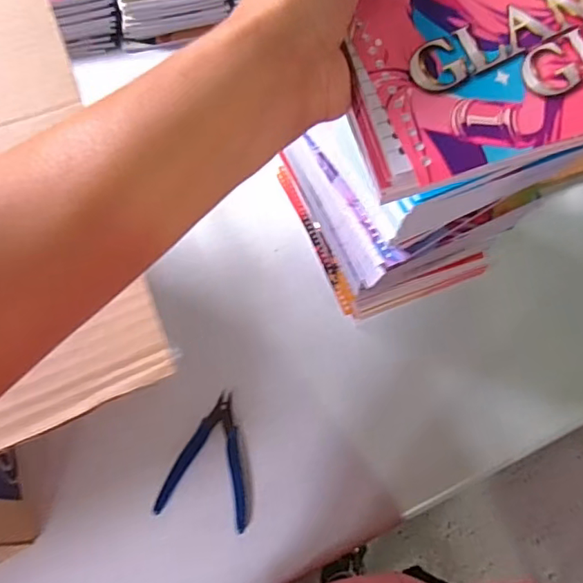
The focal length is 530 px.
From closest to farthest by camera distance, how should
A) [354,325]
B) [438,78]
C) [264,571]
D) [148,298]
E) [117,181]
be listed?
[117,181]
[438,78]
[148,298]
[264,571]
[354,325]

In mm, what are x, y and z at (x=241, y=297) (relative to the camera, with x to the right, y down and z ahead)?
(-57, 2, 609)

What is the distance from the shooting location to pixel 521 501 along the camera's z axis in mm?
1301

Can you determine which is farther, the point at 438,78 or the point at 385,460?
the point at 385,460

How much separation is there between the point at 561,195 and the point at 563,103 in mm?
532

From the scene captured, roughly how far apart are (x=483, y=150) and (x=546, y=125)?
27 millimetres

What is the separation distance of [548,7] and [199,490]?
0.480 m

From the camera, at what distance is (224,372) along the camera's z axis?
22.51 inches

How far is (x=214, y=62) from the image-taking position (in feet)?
0.546

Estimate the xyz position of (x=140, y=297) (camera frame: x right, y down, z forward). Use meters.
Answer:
(-0.078, 0.001, 0.277)

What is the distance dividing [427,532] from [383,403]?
0.838m

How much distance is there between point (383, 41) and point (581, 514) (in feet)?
4.551

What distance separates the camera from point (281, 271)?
62.5 centimetres

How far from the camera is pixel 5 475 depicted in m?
0.477

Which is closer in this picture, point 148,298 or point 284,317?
point 148,298

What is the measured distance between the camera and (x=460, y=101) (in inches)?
7.78

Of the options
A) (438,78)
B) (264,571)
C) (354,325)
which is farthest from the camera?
(354,325)

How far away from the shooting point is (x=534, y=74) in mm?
200

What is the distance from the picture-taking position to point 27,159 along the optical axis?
0.163 m

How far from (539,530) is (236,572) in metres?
1.021

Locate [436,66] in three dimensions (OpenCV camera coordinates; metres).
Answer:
(0.057, -0.090, 0.201)

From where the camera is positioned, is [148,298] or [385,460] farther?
[385,460]

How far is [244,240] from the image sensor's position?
2.083 feet
